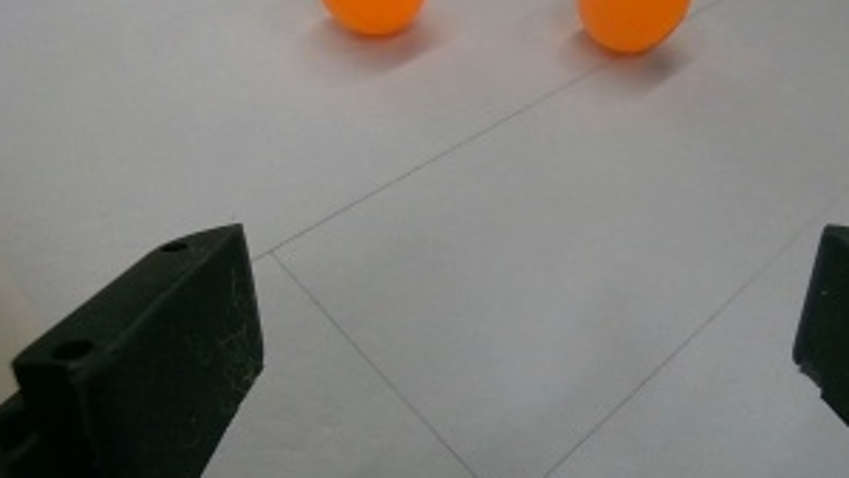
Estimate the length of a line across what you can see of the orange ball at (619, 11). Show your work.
Physical span ≈ 3.5 cm
Opposite edges: (581, 11), (686, 11)
Span in the image = 686 − 581 = 105 px
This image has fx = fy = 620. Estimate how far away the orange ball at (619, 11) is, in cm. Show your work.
Depth = focal length × physical span / span in the image = 620 × 3.5 / 105 = 20.7 cm
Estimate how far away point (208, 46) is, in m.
0.213
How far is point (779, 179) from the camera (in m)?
0.194
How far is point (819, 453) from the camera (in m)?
0.140
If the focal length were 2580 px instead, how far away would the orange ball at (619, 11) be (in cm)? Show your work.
Depth = focal length × physical span / span in the image = 2580 × 3.5 / 105 = 86.0 cm
